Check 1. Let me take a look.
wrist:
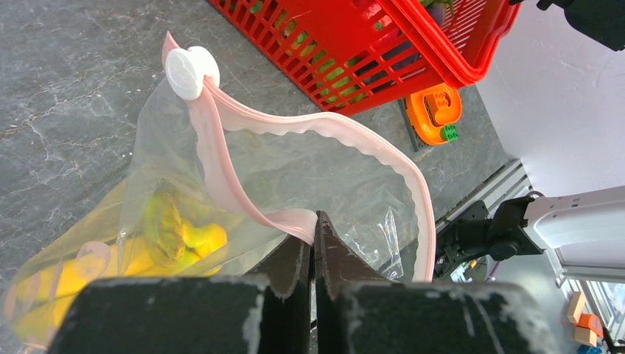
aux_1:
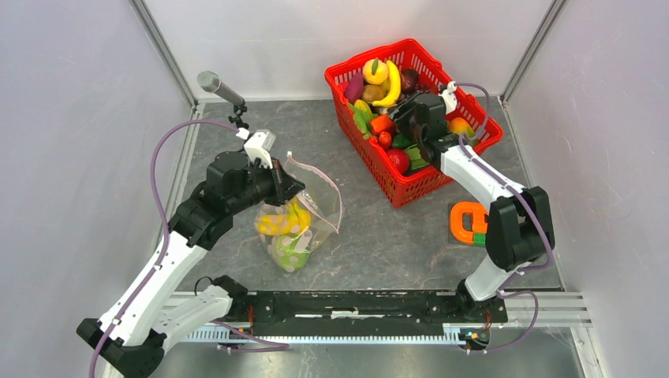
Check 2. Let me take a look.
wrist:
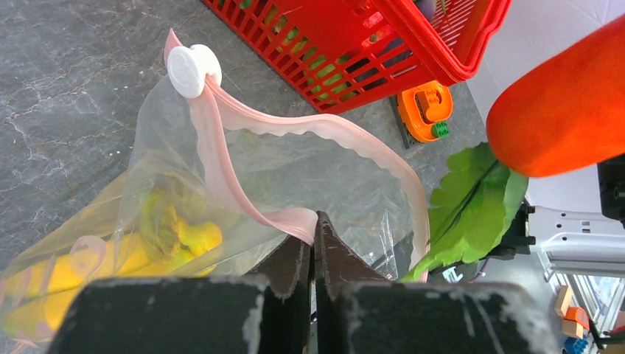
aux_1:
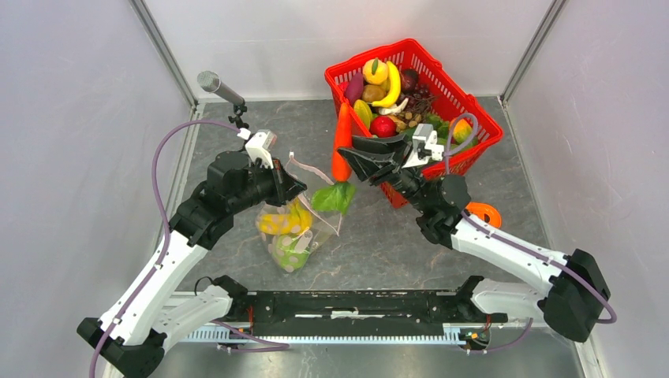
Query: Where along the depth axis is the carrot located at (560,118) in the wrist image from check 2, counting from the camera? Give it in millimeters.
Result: 116
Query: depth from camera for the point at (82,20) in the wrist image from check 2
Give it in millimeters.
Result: 351
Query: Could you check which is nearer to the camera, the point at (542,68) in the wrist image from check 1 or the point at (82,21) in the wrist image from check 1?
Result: point at (82,21) in the wrist image from check 1
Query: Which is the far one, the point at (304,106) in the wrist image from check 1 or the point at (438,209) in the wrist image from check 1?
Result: point at (438,209) in the wrist image from check 1
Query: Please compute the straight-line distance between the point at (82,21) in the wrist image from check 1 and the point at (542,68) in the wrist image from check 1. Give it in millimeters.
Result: 788
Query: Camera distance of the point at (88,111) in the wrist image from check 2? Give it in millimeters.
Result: 340
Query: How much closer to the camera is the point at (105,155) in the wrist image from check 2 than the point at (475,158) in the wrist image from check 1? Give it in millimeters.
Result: 337
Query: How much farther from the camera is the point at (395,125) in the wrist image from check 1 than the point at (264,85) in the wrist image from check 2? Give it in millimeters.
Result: 116
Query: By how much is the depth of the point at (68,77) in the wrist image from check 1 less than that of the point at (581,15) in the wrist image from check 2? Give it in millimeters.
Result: 233
